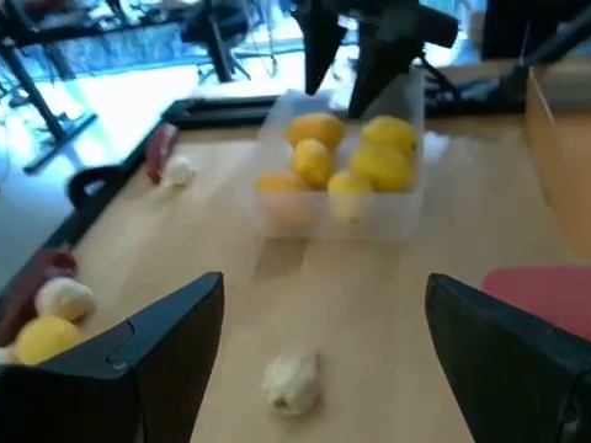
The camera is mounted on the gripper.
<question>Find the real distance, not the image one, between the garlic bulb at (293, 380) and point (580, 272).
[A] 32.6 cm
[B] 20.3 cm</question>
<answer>B</answer>
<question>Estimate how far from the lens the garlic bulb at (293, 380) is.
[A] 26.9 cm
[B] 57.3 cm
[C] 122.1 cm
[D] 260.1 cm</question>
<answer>A</answer>
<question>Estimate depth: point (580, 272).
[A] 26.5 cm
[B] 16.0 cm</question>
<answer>A</answer>
